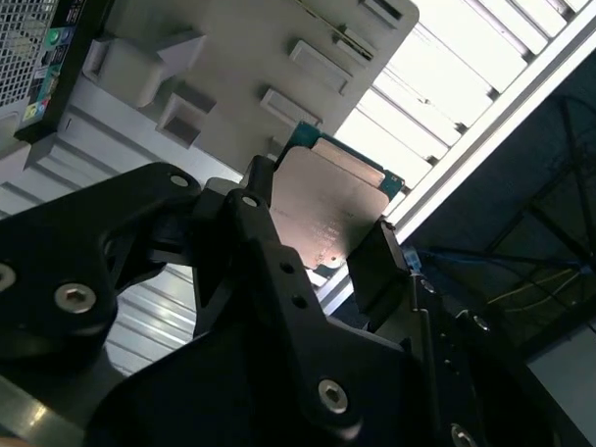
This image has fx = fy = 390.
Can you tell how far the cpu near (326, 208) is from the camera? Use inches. 5.6 in.
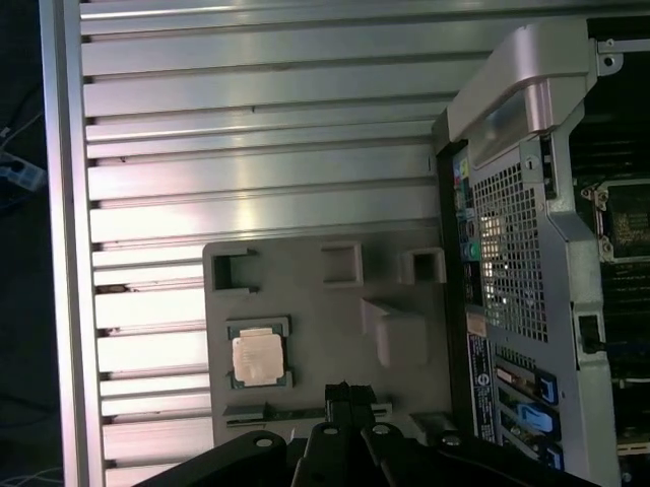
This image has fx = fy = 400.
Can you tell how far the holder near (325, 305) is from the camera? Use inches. 14.4 in.
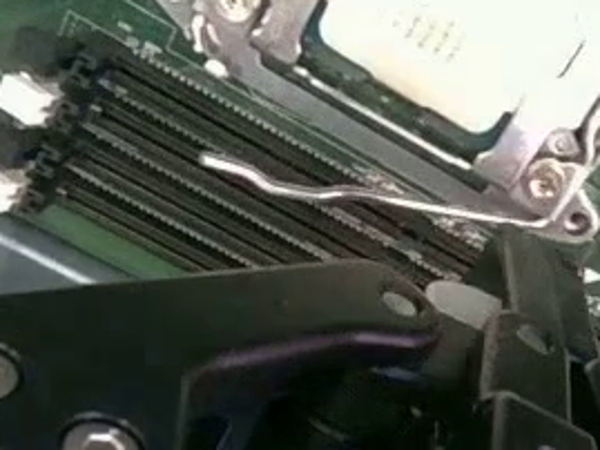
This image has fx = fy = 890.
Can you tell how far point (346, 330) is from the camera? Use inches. 4.0 in.
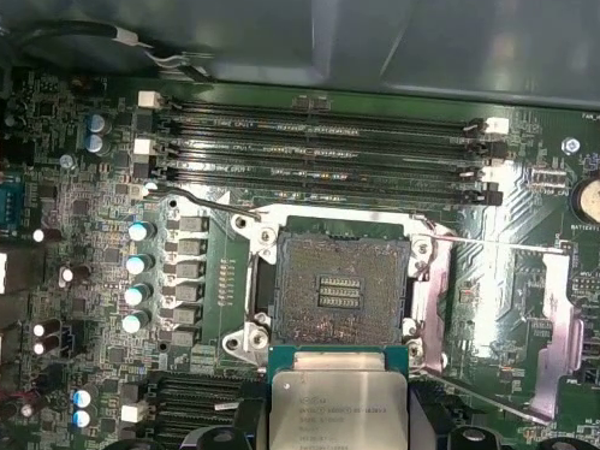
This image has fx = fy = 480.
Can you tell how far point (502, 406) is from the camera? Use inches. 8.5 in.
